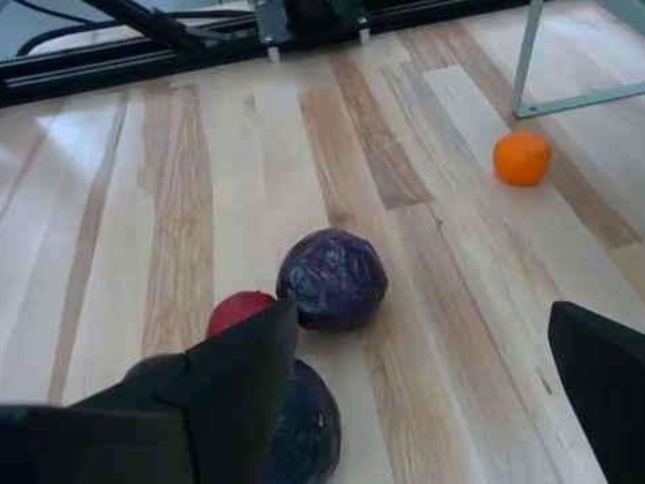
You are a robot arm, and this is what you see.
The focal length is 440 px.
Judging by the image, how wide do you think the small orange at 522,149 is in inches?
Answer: 1.6 in
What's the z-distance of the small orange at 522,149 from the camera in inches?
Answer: 12.8 in
